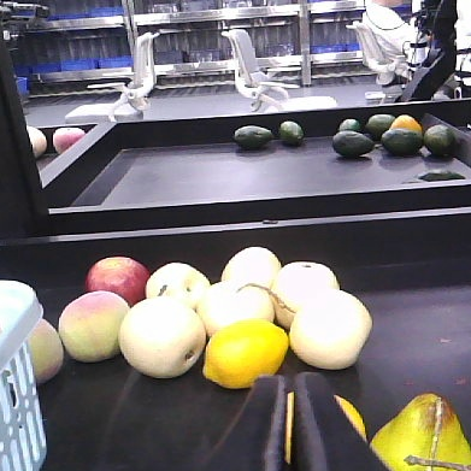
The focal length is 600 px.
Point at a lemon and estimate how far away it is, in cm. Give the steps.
Pixel: (246, 349)
Endpoints: (205, 354), (284, 354)
Apparent size = 284 − 205 = 79 px
Physical size ≈ 7.9 cm
Distance = focal length × physical size / apparent size = 600 × 7.9 / 79 = 60.0 cm
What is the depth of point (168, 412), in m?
0.573
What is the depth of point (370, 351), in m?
0.644
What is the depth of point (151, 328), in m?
0.592
